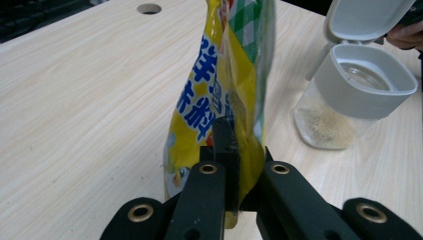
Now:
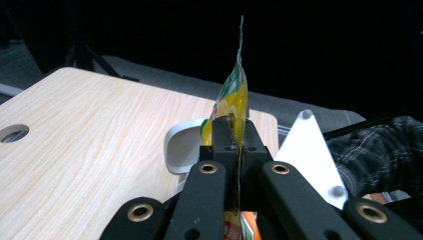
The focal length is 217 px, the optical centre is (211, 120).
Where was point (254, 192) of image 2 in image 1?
on the gripper
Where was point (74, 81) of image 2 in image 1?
out of view
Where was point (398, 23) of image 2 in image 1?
out of view
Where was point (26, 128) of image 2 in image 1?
[159, 9]
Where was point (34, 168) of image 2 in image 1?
[167, 36]
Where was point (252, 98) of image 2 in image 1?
hidden
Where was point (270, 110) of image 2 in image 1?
hidden
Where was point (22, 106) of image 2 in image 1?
out of view
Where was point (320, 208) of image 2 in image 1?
on the gripper
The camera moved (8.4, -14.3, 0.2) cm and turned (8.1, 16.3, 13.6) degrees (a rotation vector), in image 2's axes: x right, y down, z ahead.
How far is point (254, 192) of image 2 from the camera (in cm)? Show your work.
Same point in image 1: it moves with the camera, so can't triangulate
Depth ≈ 8.2 cm
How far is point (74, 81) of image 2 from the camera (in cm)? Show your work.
Same point in image 1: out of view, so can't triangulate
Depth ≈ 55.3 cm
